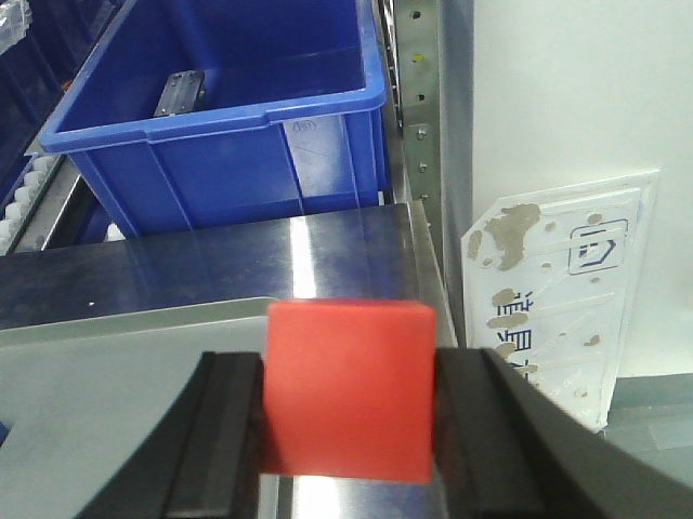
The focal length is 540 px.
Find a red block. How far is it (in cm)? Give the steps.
Position in the image: (348, 397)
Opposite edges: (264, 387), (432, 392)
Span in the image = sqrt((432 - 264)^2 + (392 - 387)^2) = 168 px
Real span: about 3.3 cm
Depth = focal length * real span / span in the image = 540 * 3.3 / 168 = 10.6 cm
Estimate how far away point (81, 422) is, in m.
0.41
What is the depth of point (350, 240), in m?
0.55
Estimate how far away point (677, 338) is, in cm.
106.3
